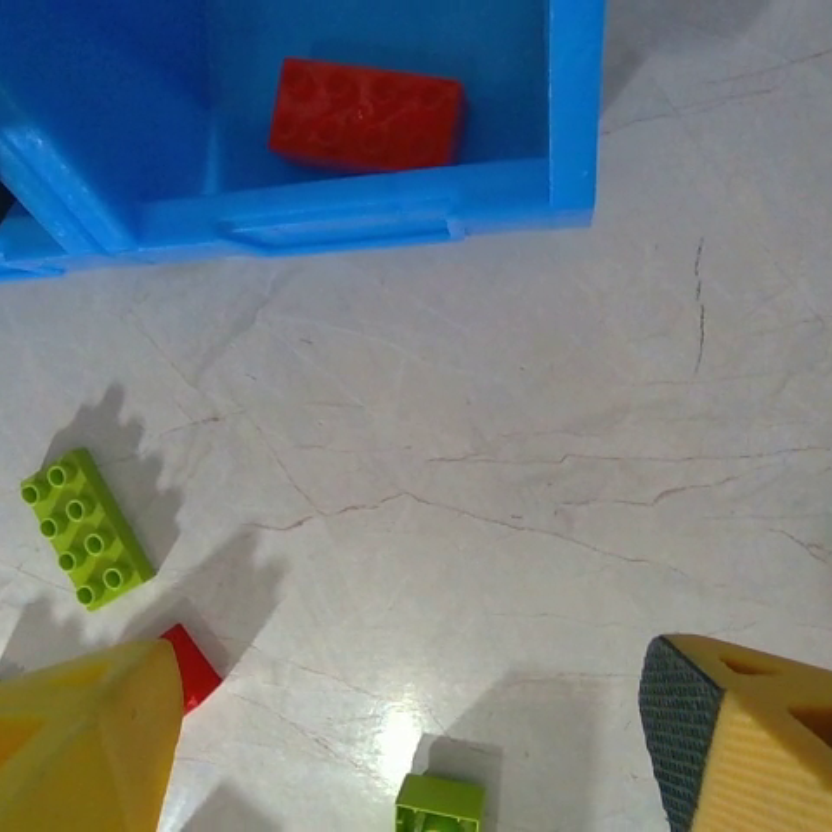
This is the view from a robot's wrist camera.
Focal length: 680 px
Input: If I poke the lime-green lego @ [99, 553] on its left side, will it slide toward the centre of the photo?
Options: yes | no
Output: yes
Input: For a person standing where the camera is and facing the same way, which hand, left or right, is farther from the lime-green lego @ [99, 553]?
Options: right | left
Output: right
